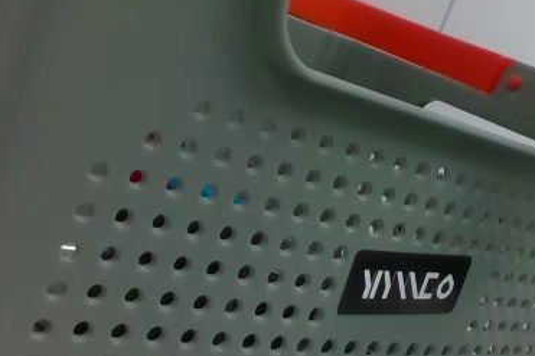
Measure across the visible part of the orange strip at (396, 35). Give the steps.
Actual span ≈ 2.1 cm
Opposite edges: (390, 52), (403, 19)
Span in pixels = √((403 - 390)² + (52 - 19)²) = 35 px
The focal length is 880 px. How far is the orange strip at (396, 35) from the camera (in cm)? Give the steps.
Depth = focal length · actual span / span in pixels = 880 · 2.1 / 35 = 52.8 cm
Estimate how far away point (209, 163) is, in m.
0.220
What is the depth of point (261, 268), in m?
0.244
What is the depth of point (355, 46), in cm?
54.2
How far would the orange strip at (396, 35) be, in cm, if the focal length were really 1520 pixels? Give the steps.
Depth = focal length · actual span / span in pixels = 1520 · 2.1 / 35 = 91.2 cm
